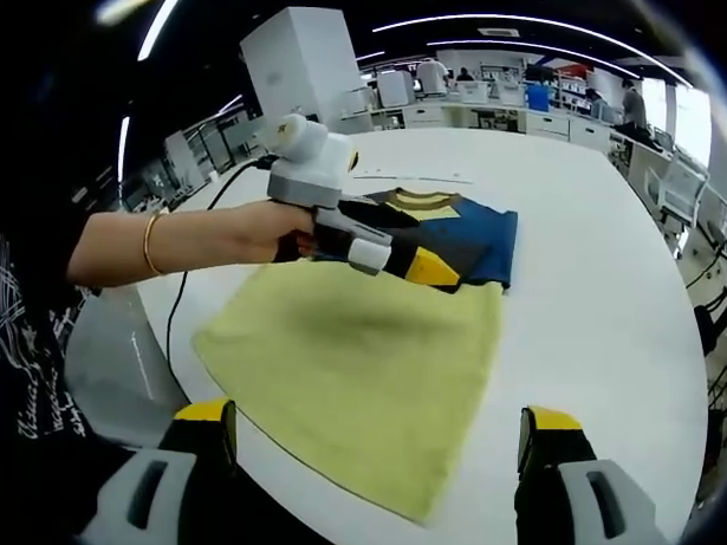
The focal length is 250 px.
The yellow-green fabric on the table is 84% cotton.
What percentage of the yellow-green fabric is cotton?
84%
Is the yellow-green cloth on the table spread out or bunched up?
The yellow-green cloth is spread out on the table.
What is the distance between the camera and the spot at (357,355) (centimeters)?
22.9 centimetres
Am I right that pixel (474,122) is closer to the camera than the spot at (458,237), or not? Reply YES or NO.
NO
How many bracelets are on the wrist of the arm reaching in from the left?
One bracelet
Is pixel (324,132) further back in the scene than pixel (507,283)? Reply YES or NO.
NO
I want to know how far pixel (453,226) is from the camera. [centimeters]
33.8 centimetres
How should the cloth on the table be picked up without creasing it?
Lift it gently by two corners
